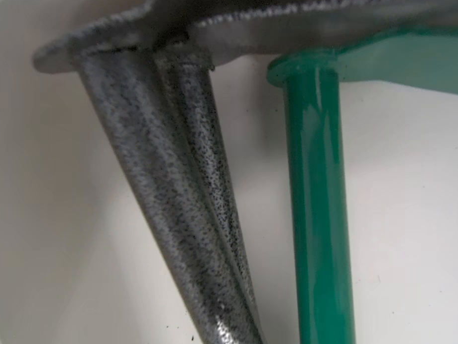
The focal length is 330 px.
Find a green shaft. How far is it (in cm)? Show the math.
Pixel: (314, 126)
Edges: (296, 283), (351, 279)
Apparent size = sqrt((351 - 296)^2 + (283 - 279)^2) = 55 px
Real size: about 2.0 cm
Distance = focal length * real size / apparent size = 330 * 2.0 / 55 = 12.0 cm
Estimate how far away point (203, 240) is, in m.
0.106
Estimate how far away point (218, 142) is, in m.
0.127
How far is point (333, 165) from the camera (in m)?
0.117
